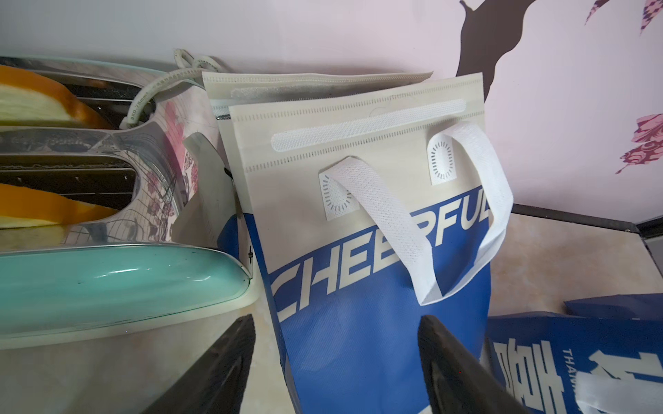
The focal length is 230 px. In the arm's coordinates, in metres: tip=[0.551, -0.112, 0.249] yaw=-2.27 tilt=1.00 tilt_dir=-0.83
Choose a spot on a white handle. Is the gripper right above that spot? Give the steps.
White handle: pixel (353, 173)
Where the gripper would land: (316, 333)
Error right in the picture: about 0.012 m
Error up in the picture: about 0.077 m
Picture right, in the arm's axes = (cos(yaw), sin(yaw)) = (cos(-2.27), sin(-2.27)) = (-0.644, -0.765)
Picture up, in the arm's axes = (-sin(yaw), cos(yaw)) = (0.765, -0.644)
Move = error right * picture right + error up * picture up = 0.012 * (-0.644, -0.765) + 0.077 * (0.765, -0.644) = (0.051, -0.059) m
Target = tip + move = (0.551, -0.112) + (0.051, -0.059) = (0.602, -0.171) m
Distance to move = sqrt(0.051^2 + (-0.059)^2) = 0.078 m
Lined up (within 0.02 m)? 0.078 >= 0.02, so no
